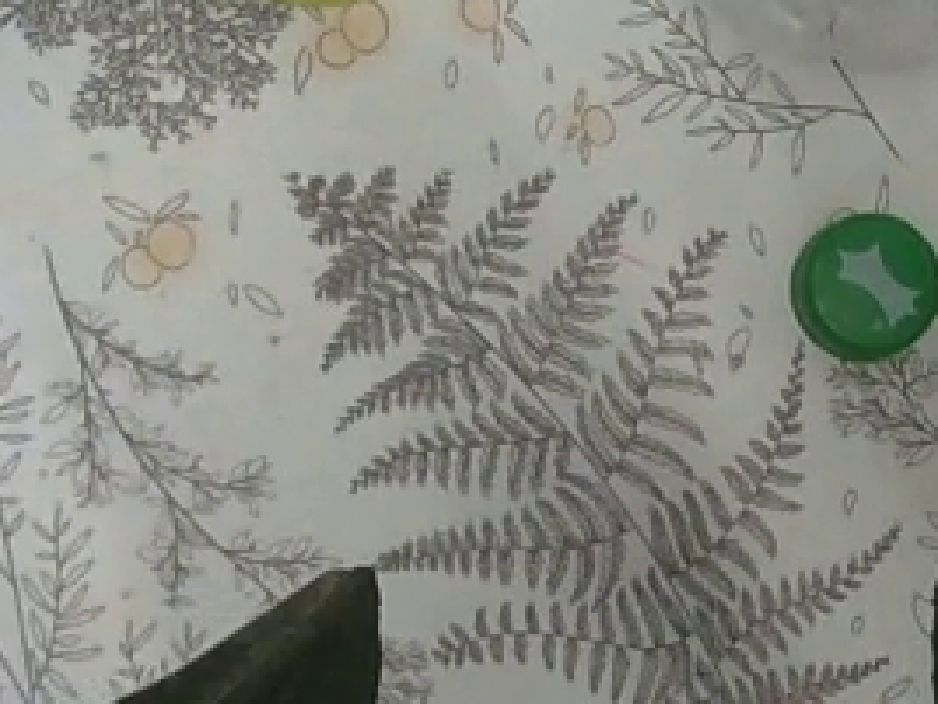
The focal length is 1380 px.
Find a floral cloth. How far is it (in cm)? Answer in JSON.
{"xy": [29, 295], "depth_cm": 27.9}
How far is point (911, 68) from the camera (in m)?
0.289
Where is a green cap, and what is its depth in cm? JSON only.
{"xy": [869, 278], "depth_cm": 27.6}
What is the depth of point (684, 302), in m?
0.287
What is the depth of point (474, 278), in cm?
28.4
